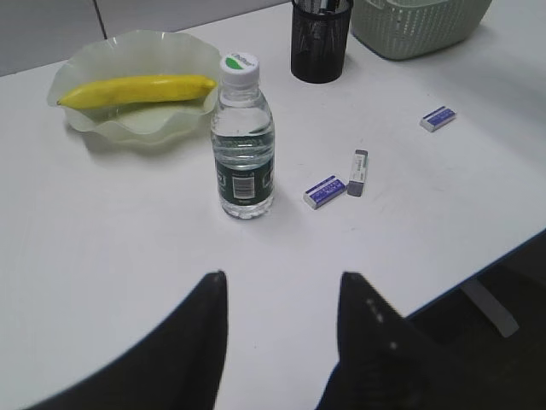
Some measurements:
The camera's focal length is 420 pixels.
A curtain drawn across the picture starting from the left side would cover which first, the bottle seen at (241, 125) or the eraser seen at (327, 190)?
the bottle

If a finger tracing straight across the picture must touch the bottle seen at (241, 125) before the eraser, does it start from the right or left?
left

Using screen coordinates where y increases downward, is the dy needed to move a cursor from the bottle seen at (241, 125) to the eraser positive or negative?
positive

